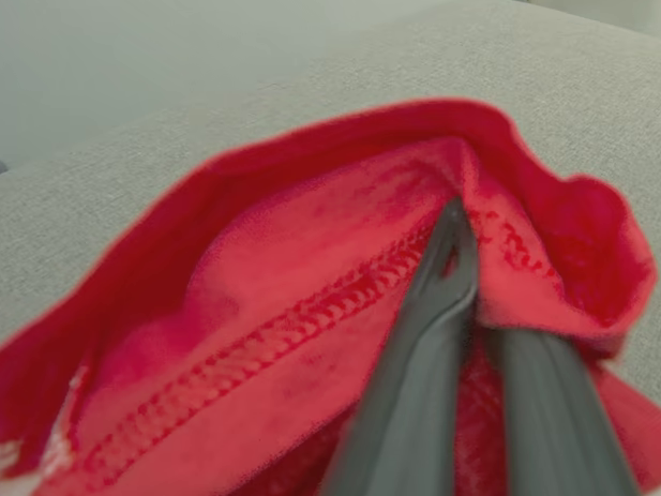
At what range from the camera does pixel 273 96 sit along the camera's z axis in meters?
0.38

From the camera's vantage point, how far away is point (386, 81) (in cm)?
38.2

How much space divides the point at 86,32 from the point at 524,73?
45.6 cm

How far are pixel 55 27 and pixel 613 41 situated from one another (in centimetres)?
54.8

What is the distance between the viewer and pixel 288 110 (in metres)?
0.35

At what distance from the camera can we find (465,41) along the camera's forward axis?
44.3 centimetres

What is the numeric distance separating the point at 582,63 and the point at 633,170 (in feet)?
0.52

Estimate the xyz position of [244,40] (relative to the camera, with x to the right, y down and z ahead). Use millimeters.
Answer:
(-110, -271, 699)

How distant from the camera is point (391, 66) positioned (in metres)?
0.41

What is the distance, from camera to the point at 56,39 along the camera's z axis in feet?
1.89

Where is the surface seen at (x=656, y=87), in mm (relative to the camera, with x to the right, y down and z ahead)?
(253, -125, 356)

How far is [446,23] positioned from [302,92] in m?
0.20

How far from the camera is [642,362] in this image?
0.640ft

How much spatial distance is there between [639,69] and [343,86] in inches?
9.78

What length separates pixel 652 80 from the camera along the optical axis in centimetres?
36.2

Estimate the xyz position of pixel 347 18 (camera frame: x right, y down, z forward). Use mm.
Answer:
(23, -346, 774)

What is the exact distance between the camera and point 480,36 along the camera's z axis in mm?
449
